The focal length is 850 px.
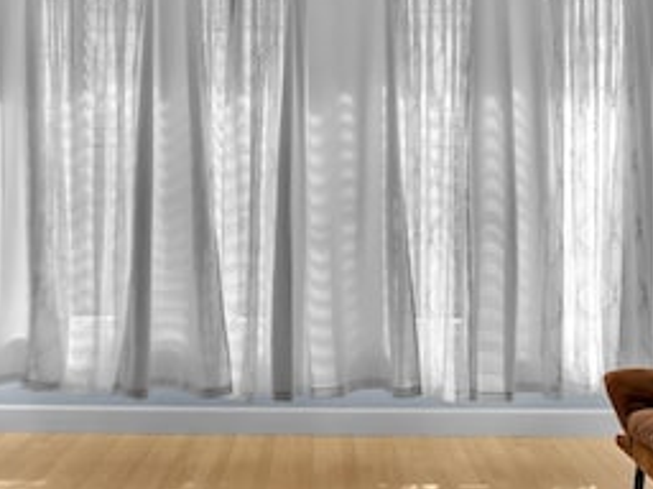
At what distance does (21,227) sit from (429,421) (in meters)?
2.38

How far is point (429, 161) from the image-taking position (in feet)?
14.3

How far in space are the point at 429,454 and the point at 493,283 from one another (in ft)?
3.00

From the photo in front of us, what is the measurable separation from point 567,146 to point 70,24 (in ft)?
8.78

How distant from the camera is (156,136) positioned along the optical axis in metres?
4.37

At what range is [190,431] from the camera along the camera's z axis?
461 cm

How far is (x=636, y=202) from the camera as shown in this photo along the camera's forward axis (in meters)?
4.31

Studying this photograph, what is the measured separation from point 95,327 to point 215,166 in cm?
104

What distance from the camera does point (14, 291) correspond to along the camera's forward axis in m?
4.49

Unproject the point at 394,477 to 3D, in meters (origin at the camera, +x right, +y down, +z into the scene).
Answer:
(0.32, 1.07, 4.01)

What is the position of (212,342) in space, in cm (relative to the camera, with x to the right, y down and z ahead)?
(-58, 50, 443)

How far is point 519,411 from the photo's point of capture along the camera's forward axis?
15.0 feet

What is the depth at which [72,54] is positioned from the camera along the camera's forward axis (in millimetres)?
4402

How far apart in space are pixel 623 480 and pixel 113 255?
2732 millimetres

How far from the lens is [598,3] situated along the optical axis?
429 cm

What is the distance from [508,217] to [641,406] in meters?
1.16

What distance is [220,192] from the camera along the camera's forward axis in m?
4.44

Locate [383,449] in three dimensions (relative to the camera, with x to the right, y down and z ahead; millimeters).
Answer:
(297, 1037, 4400)
